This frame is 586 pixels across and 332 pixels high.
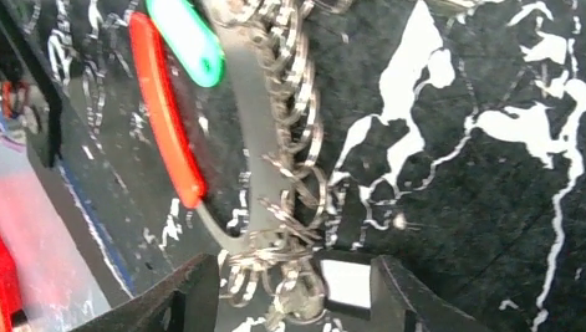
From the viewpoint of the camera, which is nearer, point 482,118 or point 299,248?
point 482,118

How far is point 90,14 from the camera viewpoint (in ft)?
0.891

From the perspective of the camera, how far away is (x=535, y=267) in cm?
11.7

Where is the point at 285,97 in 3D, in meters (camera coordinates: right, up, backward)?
(-0.002, 0.021, -0.167)

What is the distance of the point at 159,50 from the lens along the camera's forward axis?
224 millimetres

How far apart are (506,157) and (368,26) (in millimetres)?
48

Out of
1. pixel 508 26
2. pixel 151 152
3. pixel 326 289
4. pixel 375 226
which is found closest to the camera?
pixel 508 26

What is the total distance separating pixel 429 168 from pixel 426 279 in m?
0.032

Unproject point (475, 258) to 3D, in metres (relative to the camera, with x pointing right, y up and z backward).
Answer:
(0.045, -0.022, -0.129)

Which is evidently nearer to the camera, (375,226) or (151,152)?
(375,226)

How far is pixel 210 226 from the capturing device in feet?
0.746

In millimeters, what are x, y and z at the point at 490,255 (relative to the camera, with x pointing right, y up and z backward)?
(47, -21, -125)

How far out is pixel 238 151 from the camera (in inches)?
7.86

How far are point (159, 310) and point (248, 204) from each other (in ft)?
0.349

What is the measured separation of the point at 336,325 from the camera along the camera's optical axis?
181mm

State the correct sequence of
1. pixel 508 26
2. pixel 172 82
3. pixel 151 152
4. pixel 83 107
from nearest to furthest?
pixel 508 26
pixel 172 82
pixel 151 152
pixel 83 107

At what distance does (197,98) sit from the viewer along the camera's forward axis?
0.213 meters

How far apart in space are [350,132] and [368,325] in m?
0.062

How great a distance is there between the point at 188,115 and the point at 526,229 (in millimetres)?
145

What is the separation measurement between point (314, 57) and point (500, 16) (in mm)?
58

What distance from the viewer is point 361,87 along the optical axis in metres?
0.145

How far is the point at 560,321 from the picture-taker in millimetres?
115

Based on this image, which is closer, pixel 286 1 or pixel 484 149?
pixel 484 149
